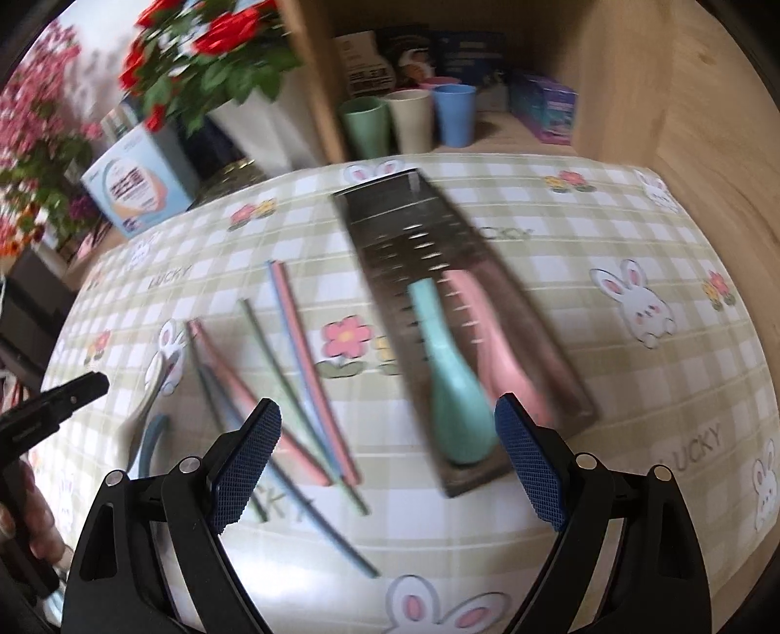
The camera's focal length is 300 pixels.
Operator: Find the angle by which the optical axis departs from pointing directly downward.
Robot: 35 degrees
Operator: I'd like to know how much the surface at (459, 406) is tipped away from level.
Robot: 13 degrees
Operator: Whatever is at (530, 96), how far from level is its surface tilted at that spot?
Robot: 89 degrees
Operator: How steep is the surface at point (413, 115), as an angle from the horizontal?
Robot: 82 degrees
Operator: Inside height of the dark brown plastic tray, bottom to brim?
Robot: 0.04 metres
